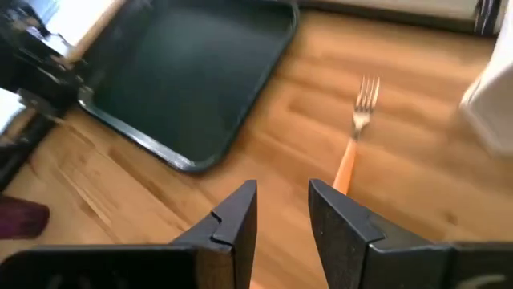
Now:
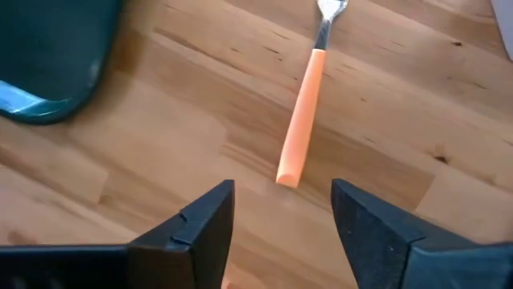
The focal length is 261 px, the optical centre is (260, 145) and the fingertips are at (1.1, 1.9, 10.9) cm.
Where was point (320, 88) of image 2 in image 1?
[354, 163]
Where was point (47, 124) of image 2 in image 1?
[190, 174]
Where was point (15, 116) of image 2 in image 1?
[174, 166]
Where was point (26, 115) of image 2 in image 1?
[181, 167]
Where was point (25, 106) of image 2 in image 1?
[181, 162]
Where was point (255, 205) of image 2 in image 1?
[301, 238]
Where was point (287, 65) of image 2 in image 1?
[335, 152]
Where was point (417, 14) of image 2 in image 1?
[420, 125]
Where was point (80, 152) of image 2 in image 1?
[202, 195]
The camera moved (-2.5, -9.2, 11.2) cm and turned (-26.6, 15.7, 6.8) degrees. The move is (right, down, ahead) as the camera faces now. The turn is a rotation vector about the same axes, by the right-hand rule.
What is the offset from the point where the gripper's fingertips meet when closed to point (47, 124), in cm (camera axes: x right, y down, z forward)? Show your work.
In image 1: (190, 174)
Lens distortion: small
With the camera's turn undone = (190, 174) rotated by (26.6, -15.7, -6.8) degrees = (94, 59)
Shift in y = 59 − 124 = -65 px
Pixels from centre = 59 − 145 = -86 px
Depth = (focal length × move down − pixels from centre × move ahead) / shift = (261 × (-9.2) − (-86) × 11.2) / (-65) = (-2401.2 − (-963.2)) / (-65) = -1438 / (-65) = 22.1 cm
Right of the camera ≈ -18.3 cm
Down from the camera ≈ -1.8 cm
From the fingertips = (right, down, depth) − fingertips = (-18.3, -1.8, 22.1) − (1.1, 1.9, 10.9) = (-19.4, -3.7, 11.2) cm
Between the fingers? no
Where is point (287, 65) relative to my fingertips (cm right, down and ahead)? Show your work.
In image 1: (335, 152)
Lens distortion: small
With the camera's turn undone = (335, 152) rotated by (26.6, -15.7, -6.8) degrees = (257, 19)
Shift in y = 19 − 65 = -46 px
Pixels from centre = 19 − 145 = -126 px
Depth = (focal length × move down − pixels from centre × move ahead) / shift = (261 × (-9.2) − (-126) × 11.2) / (-46) = (-2401.2 − (-1411.2)) / (-46) = -990 / (-46) = 21.5 cm
Right of the camera = (x − centre x) × depth / focal length = (287 − 260) × 21.5 / 261 = 2.2 cm
Down from the camera = (y − centre y) × depth / focal length = (65 − 145) × 21.5 / 261 = -6.6 cm
From the fingertips = (right, down, depth) − fingertips = (2.2, -6.6, 21.5) − (1.1, 1.9, 10.9) = (1.1, -8.5, 10.6) cm
Between the fingers? no
